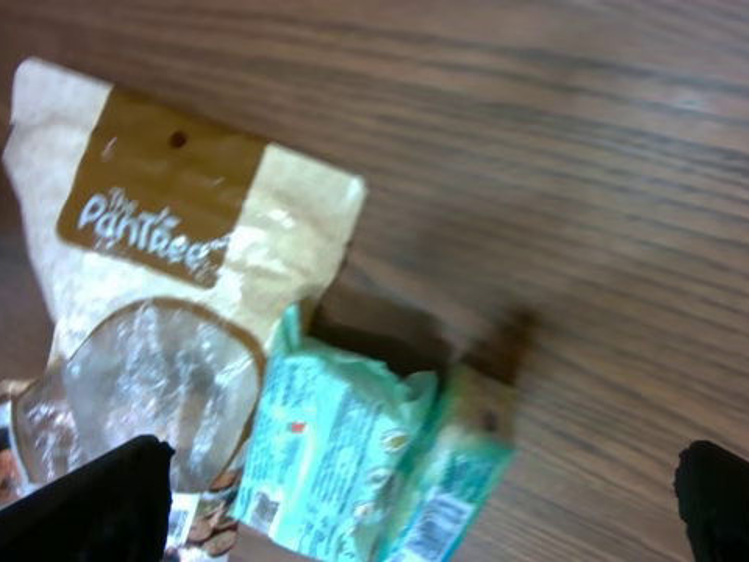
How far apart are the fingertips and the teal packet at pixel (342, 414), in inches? 4.7 inches
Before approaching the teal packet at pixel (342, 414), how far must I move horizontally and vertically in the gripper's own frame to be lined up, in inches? left by 1.5 inches; down by 2.6 inches
